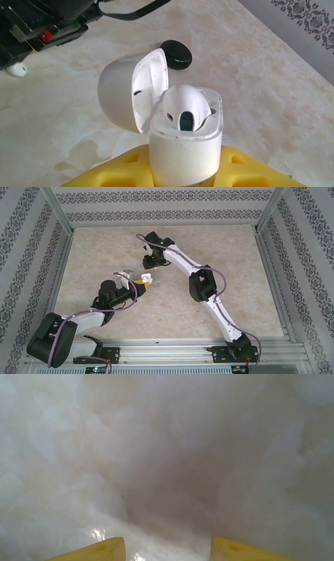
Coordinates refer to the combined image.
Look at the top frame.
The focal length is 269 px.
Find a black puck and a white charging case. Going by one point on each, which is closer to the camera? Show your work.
Black puck: pixel (176, 53), depth ≈ 36.7 cm
White charging case: pixel (185, 146), depth ≈ 6.7 cm
Compare the depths: 6.7 < 36.7
Closer to the camera: white charging case
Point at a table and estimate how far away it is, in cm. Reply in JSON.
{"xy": [275, 105], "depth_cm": 43.8}
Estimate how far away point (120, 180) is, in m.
0.070
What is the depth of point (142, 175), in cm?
7.0
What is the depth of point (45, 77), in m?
0.261
